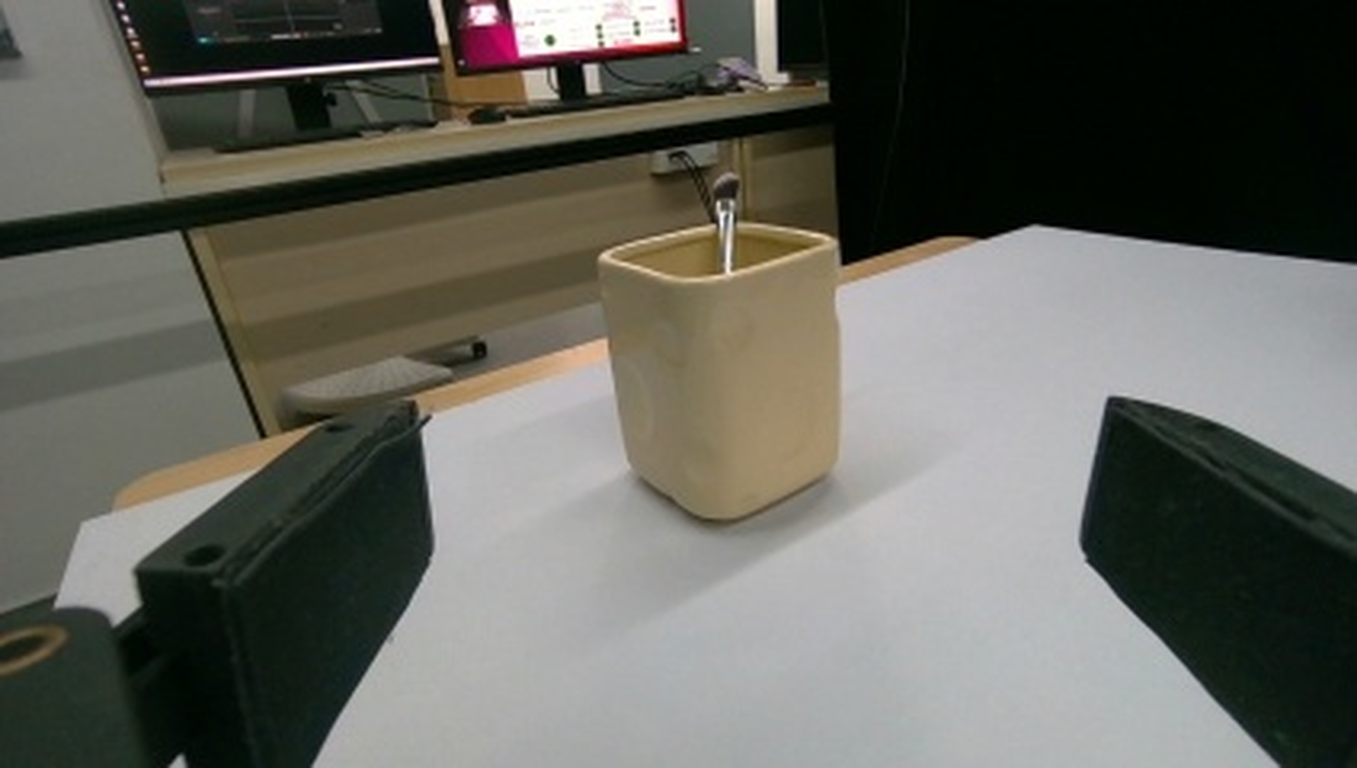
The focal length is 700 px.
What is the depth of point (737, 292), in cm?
25.3
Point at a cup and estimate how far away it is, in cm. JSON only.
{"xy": [724, 376], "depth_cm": 26.4}
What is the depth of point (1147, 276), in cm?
54.1
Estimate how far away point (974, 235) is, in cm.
165.5
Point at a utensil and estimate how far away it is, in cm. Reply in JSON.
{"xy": [724, 206], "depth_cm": 32.8}
